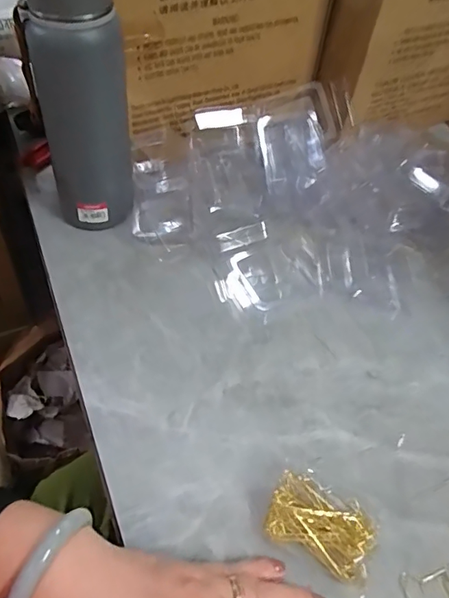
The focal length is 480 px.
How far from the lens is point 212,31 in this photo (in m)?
0.515

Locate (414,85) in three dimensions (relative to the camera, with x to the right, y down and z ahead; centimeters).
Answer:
(24.8, -28.2, 64.2)

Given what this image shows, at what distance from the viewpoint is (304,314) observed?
0.483m

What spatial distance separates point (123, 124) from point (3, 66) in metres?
0.286

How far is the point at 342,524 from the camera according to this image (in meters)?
0.348

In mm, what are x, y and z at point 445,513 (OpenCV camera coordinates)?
(159, 156, 378)

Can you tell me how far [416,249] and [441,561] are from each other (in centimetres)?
30.3

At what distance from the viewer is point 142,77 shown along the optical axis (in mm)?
511

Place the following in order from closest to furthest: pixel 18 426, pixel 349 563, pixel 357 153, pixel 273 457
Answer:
1. pixel 349 563
2. pixel 273 457
3. pixel 357 153
4. pixel 18 426

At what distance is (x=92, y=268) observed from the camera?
49.4 cm

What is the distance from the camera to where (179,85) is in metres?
0.543

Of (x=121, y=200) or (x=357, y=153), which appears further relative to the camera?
(x=357, y=153)

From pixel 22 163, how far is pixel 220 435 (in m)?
0.431

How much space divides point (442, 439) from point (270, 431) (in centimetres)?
13.8

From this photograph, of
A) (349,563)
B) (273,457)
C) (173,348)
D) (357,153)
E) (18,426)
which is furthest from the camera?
(18,426)

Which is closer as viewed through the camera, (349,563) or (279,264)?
(349,563)

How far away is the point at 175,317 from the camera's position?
0.466 meters

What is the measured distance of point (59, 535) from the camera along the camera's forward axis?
0.279 m

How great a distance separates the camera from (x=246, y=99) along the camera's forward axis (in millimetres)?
601

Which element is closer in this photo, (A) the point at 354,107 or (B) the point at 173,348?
(B) the point at 173,348

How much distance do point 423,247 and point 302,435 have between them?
0.871 ft

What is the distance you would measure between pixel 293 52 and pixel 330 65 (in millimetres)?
51

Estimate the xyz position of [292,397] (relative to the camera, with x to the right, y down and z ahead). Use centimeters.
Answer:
(5.7, 8.4, 42.6)
